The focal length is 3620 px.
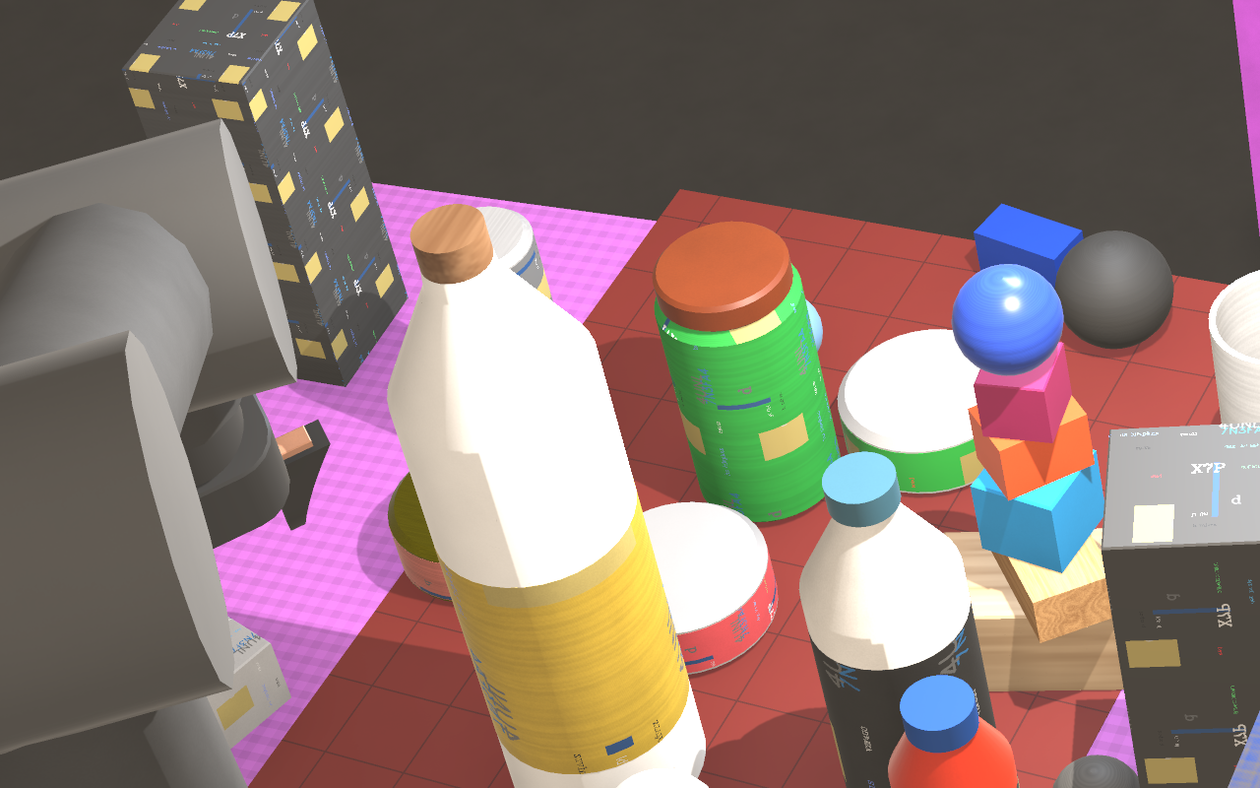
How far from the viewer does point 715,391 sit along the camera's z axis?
1.65 metres

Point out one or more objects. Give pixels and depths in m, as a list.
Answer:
- cube (1040, 517): 1.528 m

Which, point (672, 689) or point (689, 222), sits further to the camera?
point (689, 222)

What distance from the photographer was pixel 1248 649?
142.3cm

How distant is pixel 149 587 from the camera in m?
0.93

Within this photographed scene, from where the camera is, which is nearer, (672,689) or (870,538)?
(870,538)

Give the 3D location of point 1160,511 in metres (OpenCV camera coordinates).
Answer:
(0.206, 0.046, 1.405)

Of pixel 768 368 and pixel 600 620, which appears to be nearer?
pixel 600 620

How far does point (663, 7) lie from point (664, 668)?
6.416ft

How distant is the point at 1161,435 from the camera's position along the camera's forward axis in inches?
56.56

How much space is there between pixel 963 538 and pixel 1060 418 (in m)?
0.12

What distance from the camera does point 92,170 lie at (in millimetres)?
1307

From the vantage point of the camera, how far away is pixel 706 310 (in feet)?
5.33

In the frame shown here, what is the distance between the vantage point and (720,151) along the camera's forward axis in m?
3.27

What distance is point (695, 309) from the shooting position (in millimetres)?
1626

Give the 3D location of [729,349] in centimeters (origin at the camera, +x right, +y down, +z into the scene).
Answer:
(4.5, -2.0, 163.4)

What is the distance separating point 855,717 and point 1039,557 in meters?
0.11

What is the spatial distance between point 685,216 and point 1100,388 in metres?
0.27
